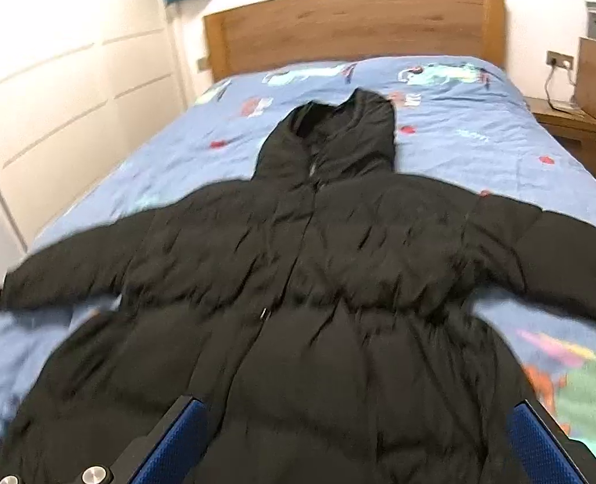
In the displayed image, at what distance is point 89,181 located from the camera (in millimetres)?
1367

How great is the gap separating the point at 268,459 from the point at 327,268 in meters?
0.222

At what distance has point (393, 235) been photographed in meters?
0.447

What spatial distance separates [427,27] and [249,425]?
184.9 cm

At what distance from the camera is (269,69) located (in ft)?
5.897

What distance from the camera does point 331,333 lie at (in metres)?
0.308

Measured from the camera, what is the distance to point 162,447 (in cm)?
7.8

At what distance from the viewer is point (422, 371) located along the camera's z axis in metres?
0.269

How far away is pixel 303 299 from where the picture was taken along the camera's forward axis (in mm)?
373

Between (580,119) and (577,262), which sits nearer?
(577,262)

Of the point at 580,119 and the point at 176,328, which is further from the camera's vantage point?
the point at 580,119

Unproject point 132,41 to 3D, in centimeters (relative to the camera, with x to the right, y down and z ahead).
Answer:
(-88.9, -105.6, 150.0)

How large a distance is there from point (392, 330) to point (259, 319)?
13.6 centimetres

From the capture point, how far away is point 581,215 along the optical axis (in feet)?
1.569

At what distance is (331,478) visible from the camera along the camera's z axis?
0.203m

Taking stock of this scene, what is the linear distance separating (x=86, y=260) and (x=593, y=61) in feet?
6.882

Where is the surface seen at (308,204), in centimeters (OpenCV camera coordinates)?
(1.6, -5.8, 55.7)

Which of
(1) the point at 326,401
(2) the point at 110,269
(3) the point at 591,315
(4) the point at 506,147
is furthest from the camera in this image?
(4) the point at 506,147

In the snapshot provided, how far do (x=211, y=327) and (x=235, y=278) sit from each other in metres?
0.084

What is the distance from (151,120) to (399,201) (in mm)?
1677

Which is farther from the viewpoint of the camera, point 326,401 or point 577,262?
point 577,262

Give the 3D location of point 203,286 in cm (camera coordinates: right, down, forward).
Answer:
(-11.7, 5.1, 42.6)

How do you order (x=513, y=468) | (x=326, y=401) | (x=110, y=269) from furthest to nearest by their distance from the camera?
(x=110, y=269) → (x=326, y=401) → (x=513, y=468)
